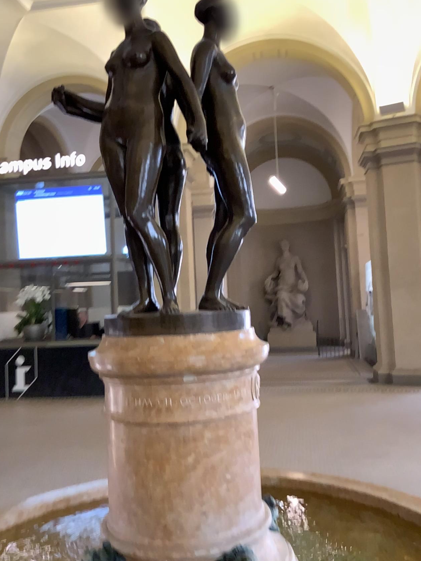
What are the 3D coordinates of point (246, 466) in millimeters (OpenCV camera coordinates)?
(101, 518, 1489)

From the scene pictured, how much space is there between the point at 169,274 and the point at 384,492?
1.30 m

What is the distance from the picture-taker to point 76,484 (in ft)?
7.84

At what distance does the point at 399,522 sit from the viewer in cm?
199

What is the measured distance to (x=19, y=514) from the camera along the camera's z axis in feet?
6.98

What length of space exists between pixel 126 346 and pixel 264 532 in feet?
2.29

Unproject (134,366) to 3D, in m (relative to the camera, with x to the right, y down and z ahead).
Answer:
(-0.20, 0.23, 1.40)

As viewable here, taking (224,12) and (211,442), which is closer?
(211,442)

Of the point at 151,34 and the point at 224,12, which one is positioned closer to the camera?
the point at 151,34

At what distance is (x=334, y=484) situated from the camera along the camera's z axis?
2222 mm

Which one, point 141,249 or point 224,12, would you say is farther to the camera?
point 224,12

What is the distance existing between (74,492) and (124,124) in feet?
5.25

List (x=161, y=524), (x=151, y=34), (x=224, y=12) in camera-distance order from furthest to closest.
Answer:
(x=224, y=12), (x=151, y=34), (x=161, y=524)

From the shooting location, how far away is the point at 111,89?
4.88ft

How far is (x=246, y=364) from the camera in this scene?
58.0 inches

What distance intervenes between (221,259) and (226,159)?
0.96 feet

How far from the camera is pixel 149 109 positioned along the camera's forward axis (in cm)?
146

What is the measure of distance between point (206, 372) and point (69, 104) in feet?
3.03

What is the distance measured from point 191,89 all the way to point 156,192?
374 millimetres

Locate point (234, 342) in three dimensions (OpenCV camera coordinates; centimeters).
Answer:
(6, 17, 144)

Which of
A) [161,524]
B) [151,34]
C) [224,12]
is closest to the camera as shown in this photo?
[161,524]

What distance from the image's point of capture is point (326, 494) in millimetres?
2230

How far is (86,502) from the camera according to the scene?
2.26 meters
